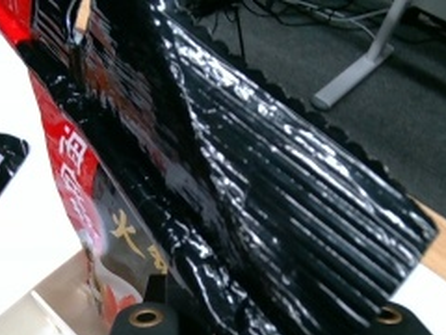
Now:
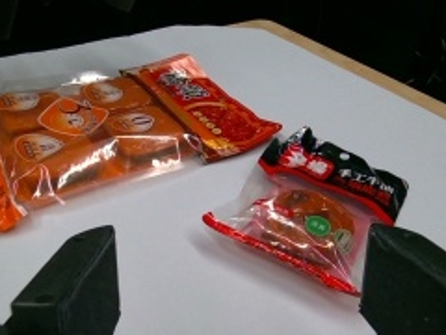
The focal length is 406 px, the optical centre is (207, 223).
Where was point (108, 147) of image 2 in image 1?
out of view
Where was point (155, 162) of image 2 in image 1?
out of view
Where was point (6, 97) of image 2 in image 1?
out of view
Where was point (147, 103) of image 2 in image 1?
out of view
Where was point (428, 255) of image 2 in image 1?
on the gripper
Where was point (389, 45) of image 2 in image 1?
out of view
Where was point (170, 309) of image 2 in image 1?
out of view
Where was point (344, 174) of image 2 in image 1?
out of view
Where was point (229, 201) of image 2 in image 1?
out of view
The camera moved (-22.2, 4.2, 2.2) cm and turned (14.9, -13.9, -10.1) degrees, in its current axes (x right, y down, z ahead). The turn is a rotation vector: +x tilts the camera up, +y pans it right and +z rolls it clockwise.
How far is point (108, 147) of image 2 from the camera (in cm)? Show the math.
Same point in image 1: out of view, so can't triangulate
Depth: about 33.1 cm
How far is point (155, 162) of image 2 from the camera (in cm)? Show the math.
Same point in image 1: out of view, so can't triangulate
Depth: about 33.7 cm
